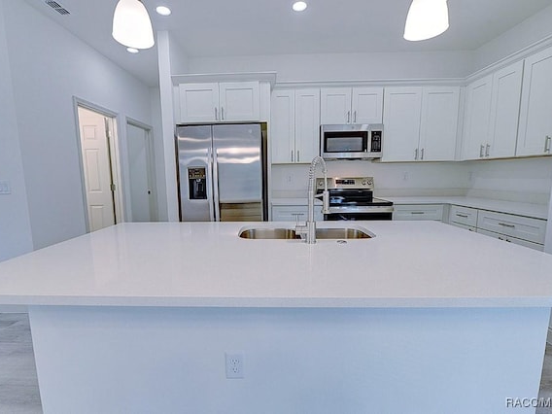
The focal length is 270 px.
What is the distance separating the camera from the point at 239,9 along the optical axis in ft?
8.43

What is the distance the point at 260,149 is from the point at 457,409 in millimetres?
2504

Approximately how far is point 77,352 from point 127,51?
11.9ft

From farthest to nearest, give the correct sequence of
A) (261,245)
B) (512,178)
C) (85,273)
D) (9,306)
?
(512,178) > (9,306) > (261,245) > (85,273)

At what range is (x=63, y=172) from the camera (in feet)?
9.04

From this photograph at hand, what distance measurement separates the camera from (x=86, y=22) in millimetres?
2702

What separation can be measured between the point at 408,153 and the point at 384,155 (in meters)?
0.31

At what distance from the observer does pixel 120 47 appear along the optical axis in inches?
127

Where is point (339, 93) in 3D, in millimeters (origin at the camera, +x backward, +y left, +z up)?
(-3423, -791, 1429)

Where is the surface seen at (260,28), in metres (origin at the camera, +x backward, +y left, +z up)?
(-2.93, 0.17, 1.95)

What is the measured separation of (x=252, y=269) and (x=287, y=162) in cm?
263

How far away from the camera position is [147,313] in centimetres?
102

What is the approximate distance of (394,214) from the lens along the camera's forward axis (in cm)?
332

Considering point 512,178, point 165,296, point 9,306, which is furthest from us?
point 512,178

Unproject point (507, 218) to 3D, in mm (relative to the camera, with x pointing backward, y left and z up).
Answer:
(-2461, -2037, -98)

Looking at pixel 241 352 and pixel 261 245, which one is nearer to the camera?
pixel 241 352

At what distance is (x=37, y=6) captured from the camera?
238cm

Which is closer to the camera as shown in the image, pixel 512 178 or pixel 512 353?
pixel 512 353

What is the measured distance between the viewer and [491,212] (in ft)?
8.72

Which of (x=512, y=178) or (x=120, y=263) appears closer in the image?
(x=120, y=263)

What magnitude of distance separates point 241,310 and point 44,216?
100 inches

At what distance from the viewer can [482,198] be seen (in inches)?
140

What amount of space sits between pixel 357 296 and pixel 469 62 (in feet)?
13.9
